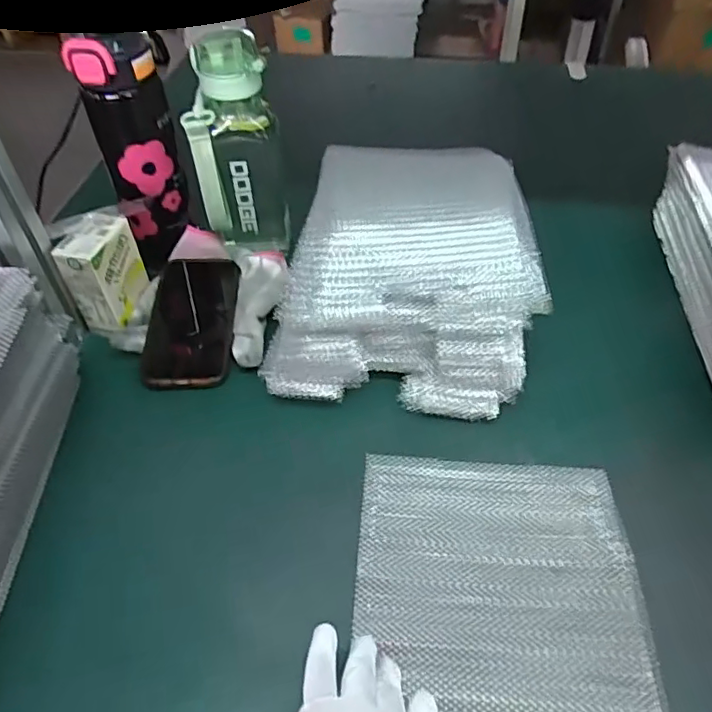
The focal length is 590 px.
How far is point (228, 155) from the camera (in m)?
0.56
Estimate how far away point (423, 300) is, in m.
0.53
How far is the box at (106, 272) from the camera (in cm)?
57.3
